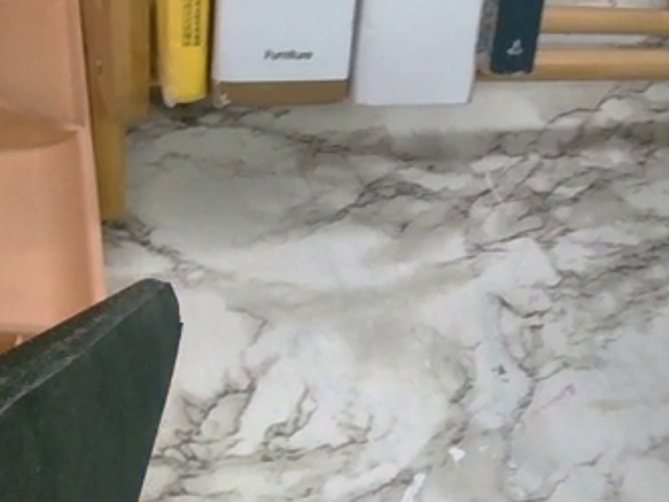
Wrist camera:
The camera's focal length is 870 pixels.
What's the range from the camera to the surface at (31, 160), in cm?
35.7 centimetres.
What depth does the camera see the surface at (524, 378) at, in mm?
429 millimetres.
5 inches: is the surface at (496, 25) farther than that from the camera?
Yes.
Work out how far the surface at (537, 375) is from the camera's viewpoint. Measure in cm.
43.1 centimetres.
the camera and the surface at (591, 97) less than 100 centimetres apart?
Yes.
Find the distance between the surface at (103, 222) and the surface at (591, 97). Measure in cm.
27.4 centimetres.
